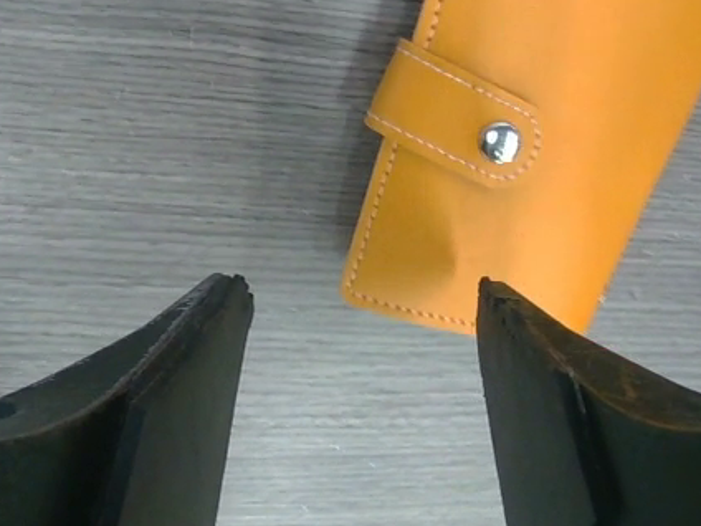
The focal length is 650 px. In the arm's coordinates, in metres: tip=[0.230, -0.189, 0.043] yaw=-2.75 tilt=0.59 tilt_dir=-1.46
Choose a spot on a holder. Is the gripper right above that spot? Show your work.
Holder: pixel (546, 108)
Spot straight below the gripper: (348, 271)
Offset right in the image ≈ 0.046 m
Offset up in the image ≈ 0.041 m
Image right, in the arm's axes = (cos(yaw), sin(yaw)) = (cos(-2.75), sin(-2.75)) = (-0.924, -0.382)
Image up, in the arm's axes = (-sin(yaw), cos(yaw)) = (0.382, -0.924)
Move = offset right · image right + offset up · image up = 0.046 · (-0.924, -0.382) + 0.041 · (0.382, -0.924) = (-0.027, -0.055) m
Target = tip + move = (0.230, -0.189) + (-0.027, -0.055) = (0.203, -0.244) m
Distance to move = √((-0.027)² + (-0.055)²) = 0.061 m
Lined up (within 0.02 m)? 0.061 ≥ 0.02, so no
